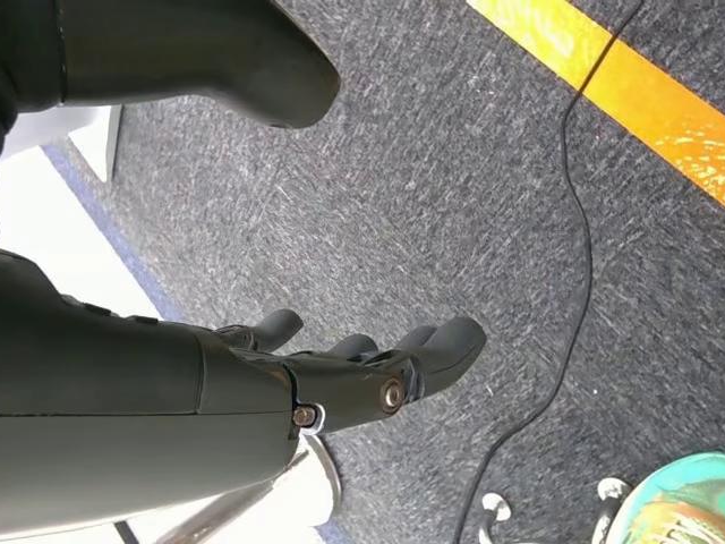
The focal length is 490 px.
**Question:** Point [349, 36] and point [651, 221]: which of them is farther from the lens?
**Answer:** Point [349, 36] is the more distant one.

**Question:** closest to cam between point [219, 312] and point [620, 249]?
**Answer:** Point [620, 249], by the look of it.

**Question:** depth from camera for point [617, 153]
**Answer:** I'd say 568 mm.

**Question:** How far into the scene is point [648, 292], counting from the camera?
**Answer:** Its depth is about 595 mm.

**Question:** Let me know the depth of point [508, 107].
**Answer:** Point [508, 107] sits about 626 mm away.

**Question:** How far apart, point to point, are point [648, 292] and point [349, 36]?
**Answer:** It comes to 542 mm.

